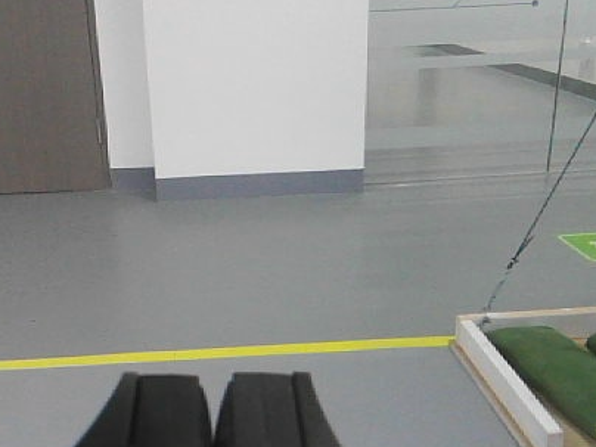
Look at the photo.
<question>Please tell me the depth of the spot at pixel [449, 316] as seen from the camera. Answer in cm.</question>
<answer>The depth is 222.1 centimeters.</answer>
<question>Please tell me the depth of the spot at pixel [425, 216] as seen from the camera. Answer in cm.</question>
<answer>The depth is 307.1 centimeters.</answer>
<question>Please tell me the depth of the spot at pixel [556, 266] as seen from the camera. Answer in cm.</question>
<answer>The depth is 259.2 centimeters.</answer>
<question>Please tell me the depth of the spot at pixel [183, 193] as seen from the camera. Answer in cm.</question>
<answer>The depth is 333.4 centimeters.</answer>
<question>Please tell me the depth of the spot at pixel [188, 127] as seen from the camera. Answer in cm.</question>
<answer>The depth is 323.9 centimeters.</answer>
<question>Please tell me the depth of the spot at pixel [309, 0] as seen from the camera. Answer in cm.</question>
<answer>The depth is 313.6 centimeters.</answer>
